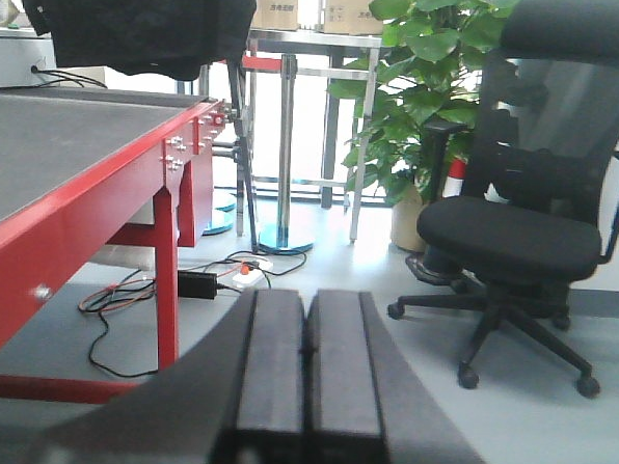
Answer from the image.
Distance of the spot at x=477, y=189 from the lens (cm)? No need to be exact. Format: JSON -> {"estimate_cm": 183}
Distance of the spot at x=581, y=186 from the lens (cm)? No need to be exact. Format: JSON -> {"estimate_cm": 166}
Distance of the spot at x=448, y=444 from the lens (cm)? No need to be exact. Format: JSON -> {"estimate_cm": 7}
Distance of the spot at x=395, y=83 from the lens (cm)? No need to be exact. Format: JSON -> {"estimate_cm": 243}
Distance of the table located at x=70, y=211 from the lens (cm)? No need to be exact. Format: JSON -> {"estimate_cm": 58}
Distance of the spot at x=580, y=24 from the lens (cm)? No need to be exact. Format: JSON -> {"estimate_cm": 160}
What is the Euclidean distance between the spot at x=580, y=24 and the table located at x=70, y=211 (cm)? No need to be exact. Format: JSON -> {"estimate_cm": 164}
